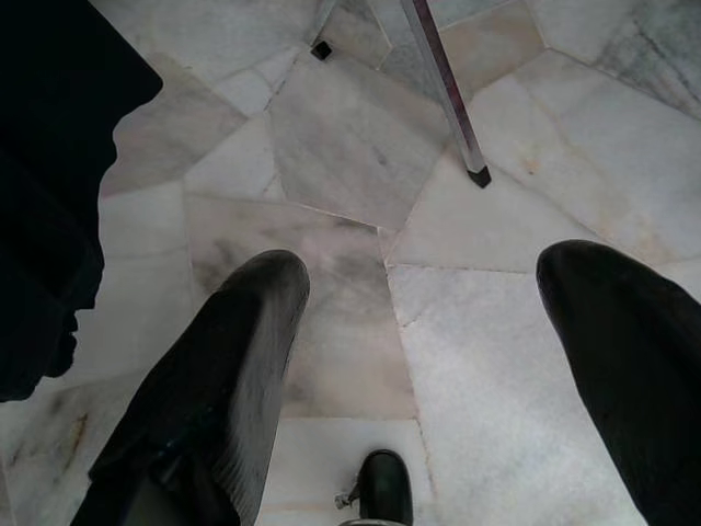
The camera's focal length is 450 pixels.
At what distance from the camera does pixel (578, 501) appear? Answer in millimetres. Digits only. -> 591
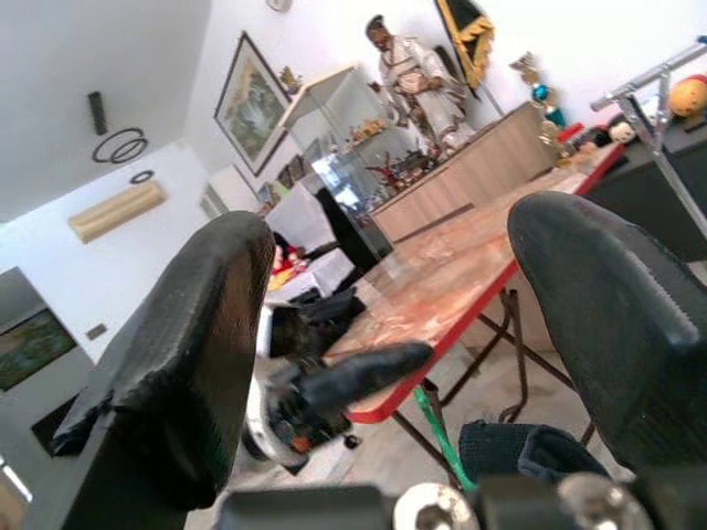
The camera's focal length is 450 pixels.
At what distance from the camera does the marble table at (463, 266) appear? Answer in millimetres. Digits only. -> 816
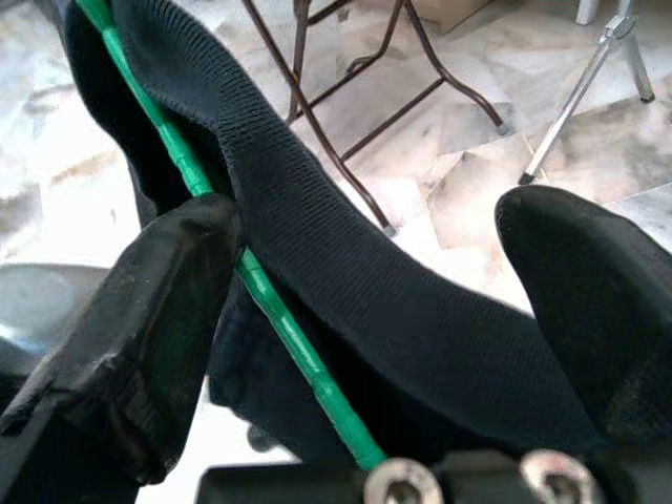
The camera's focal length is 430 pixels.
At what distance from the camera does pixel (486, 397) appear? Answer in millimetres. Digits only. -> 95
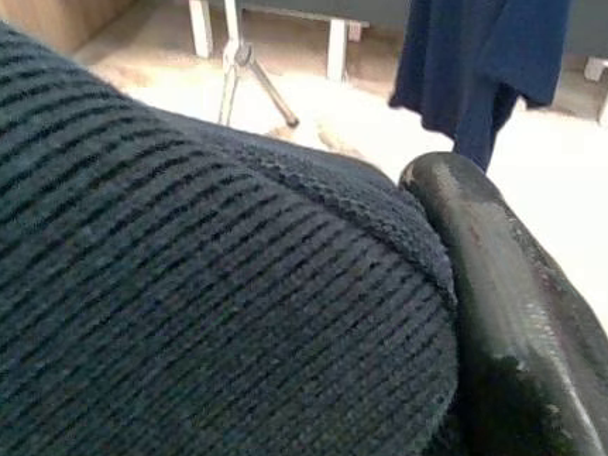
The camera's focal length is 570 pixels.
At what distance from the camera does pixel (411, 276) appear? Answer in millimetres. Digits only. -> 62
